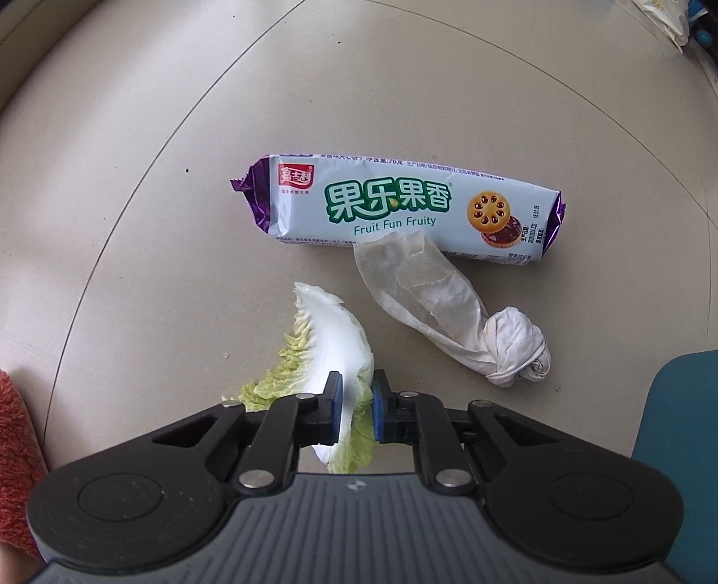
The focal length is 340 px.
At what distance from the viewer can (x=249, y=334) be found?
0.208m

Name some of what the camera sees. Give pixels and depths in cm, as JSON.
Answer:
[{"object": "floor", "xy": [135, 225], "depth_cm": 21.6}, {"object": "long cookie packet", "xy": [404, 211], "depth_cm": 17.1}, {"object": "crumpled white tissue", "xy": [453, 315], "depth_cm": 19.0}]

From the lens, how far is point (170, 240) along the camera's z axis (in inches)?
8.48

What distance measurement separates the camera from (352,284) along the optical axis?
216 millimetres

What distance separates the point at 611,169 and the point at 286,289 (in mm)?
327

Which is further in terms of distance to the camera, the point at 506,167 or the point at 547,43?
the point at 547,43

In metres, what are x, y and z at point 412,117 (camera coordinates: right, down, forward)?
(0.045, -0.145, 0.239)

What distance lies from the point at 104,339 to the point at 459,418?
0.808ft

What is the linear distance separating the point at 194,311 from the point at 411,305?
141 millimetres

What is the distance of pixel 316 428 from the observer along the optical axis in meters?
0.095

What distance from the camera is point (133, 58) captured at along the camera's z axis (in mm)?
241

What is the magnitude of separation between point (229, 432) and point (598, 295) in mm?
275

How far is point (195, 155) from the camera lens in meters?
0.226

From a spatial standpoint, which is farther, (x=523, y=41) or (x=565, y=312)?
(x=523, y=41)

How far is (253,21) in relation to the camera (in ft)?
0.827

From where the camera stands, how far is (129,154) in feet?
0.738

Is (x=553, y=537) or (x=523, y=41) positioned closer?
(x=553, y=537)

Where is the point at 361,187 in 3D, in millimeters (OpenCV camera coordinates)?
(3, -57, 167)
